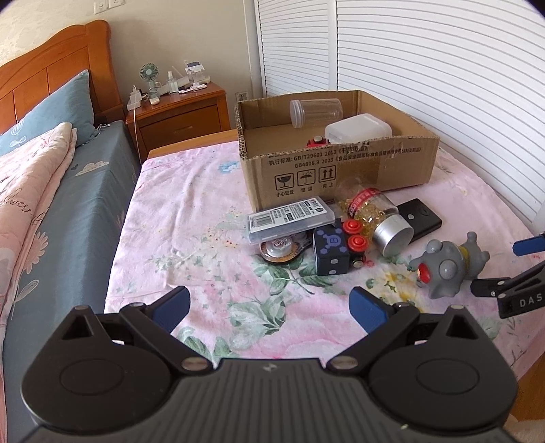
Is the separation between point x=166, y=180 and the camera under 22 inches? Yes.
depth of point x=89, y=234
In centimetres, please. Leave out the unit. 44.3
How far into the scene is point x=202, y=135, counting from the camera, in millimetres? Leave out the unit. 1123
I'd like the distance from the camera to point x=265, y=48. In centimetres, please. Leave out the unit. 118.1
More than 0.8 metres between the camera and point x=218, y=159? No.
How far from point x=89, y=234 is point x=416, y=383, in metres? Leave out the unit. 0.578
